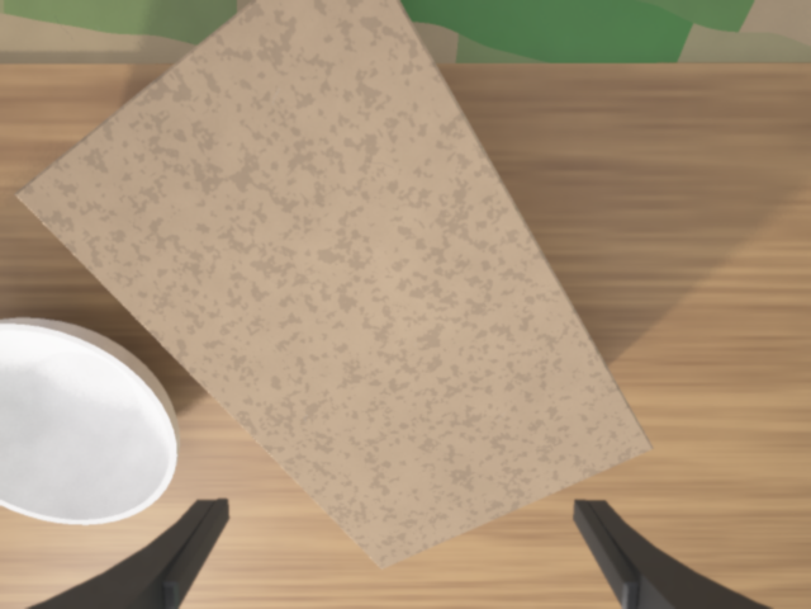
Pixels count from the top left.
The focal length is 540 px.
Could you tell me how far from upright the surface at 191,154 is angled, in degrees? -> about 90 degrees
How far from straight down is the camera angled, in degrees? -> about 26 degrees
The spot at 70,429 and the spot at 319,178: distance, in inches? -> about 8.1 inches
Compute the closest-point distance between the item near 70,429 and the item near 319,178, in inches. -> about 1.5 inches
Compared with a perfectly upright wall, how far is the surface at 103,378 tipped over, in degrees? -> about 90 degrees
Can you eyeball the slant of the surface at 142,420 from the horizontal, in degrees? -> about 27 degrees
